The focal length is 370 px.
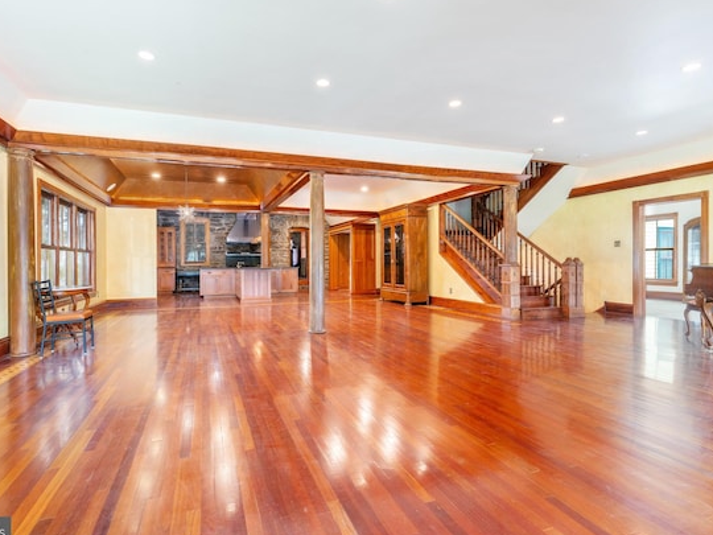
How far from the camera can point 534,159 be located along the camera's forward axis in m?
7.08

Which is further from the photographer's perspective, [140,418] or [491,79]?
[491,79]

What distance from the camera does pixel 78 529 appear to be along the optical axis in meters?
1.46

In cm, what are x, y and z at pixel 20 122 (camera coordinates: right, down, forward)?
(-387, -167, 413)

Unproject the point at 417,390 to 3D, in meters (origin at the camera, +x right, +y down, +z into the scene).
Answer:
(0.51, 1.02, 3.15)

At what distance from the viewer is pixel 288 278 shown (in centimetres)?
1231

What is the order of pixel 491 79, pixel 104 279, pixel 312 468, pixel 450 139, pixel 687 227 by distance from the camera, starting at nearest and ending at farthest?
pixel 312 468 < pixel 491 79 < pixel 450 139 < pixel 104 279 < pixel 687 227

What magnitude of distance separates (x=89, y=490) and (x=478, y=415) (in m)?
2.31

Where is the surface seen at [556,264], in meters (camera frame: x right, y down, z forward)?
(3.88, -0.06, 7.44)

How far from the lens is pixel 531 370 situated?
3.78 m

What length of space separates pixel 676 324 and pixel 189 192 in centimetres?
1132

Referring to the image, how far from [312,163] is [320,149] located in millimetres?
231

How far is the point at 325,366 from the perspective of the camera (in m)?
3.85

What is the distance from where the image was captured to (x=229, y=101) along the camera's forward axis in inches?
170

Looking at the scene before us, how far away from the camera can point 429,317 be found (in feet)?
23.6

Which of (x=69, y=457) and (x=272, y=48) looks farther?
(x=272, y=48)

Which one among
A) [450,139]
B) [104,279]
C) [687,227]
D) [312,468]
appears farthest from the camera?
[687,227]

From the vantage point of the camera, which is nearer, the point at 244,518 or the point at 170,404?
the point at 244,518

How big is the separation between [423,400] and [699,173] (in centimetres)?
693

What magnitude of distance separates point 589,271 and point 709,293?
13.1ft

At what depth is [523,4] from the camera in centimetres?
279

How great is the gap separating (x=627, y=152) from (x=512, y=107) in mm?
3604

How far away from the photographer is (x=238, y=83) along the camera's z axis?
3907mm
